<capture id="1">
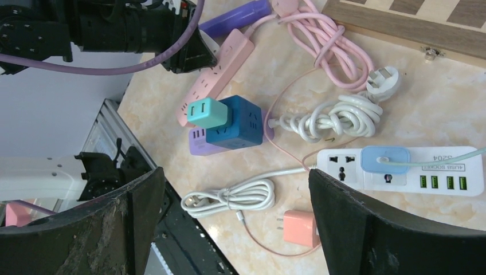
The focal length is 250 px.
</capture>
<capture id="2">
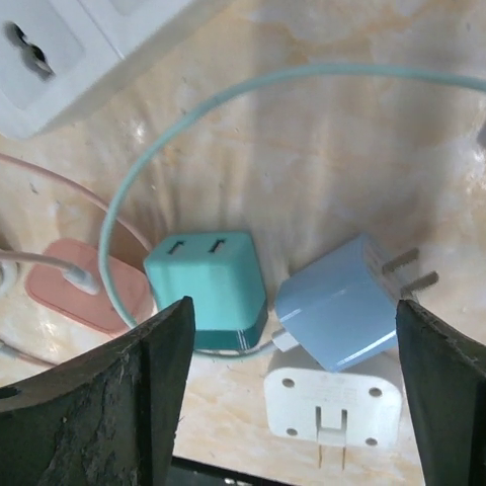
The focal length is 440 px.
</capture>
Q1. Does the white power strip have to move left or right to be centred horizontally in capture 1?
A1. Left

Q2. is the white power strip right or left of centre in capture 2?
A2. Left

